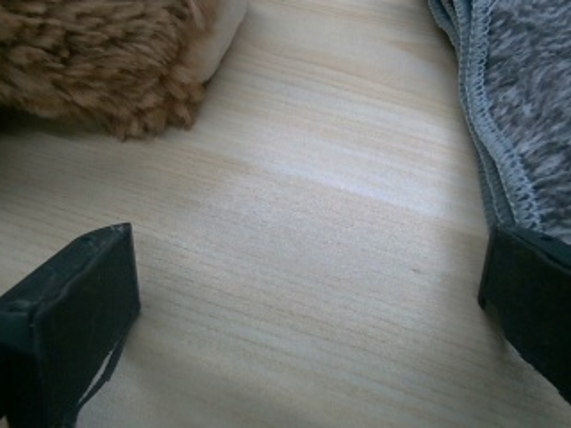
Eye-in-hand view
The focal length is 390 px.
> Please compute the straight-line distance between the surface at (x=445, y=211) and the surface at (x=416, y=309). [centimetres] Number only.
3.1
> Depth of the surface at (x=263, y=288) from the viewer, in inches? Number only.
4.0
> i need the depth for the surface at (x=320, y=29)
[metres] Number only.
0.149
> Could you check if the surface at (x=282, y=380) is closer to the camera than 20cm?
yes
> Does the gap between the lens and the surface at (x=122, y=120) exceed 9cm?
yes
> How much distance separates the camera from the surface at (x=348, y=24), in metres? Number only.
0.151
